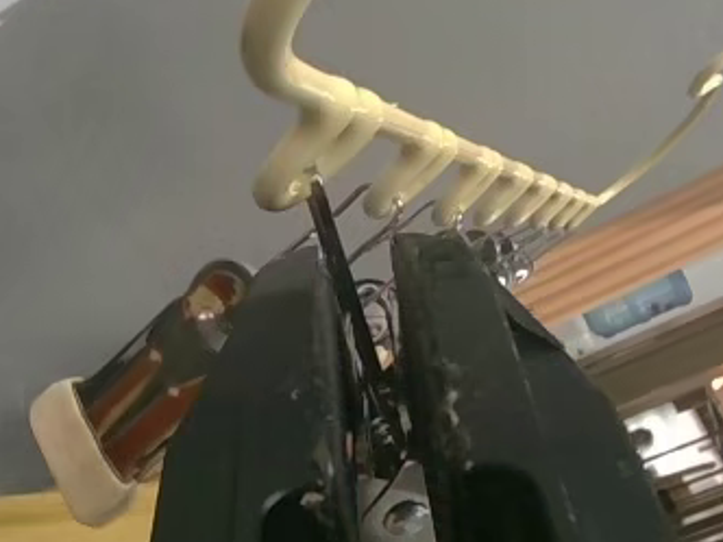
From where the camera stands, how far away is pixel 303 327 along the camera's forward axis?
8.3 centimetres

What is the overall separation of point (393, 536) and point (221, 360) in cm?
3.0

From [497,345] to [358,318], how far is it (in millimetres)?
28

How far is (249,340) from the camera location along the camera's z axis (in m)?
0.082

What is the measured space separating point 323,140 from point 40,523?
36.2 centimetres

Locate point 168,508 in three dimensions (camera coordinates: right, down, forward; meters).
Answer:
(-0.015, 0.018, 0.067)

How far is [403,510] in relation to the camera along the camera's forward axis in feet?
0.305

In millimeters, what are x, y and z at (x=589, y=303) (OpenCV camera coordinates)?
(135, 18, 523)

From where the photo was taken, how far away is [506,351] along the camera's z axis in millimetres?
75

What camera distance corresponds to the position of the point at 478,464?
6.6 cm

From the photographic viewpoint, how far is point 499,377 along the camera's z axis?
0.236ft

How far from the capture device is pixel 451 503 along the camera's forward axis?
67 millimetres

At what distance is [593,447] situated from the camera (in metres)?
0.070

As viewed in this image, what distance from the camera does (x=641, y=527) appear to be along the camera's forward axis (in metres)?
0.065

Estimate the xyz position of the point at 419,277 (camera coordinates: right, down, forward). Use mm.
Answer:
(6, 0, 87)

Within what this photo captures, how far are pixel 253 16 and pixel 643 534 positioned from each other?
5.8 cm
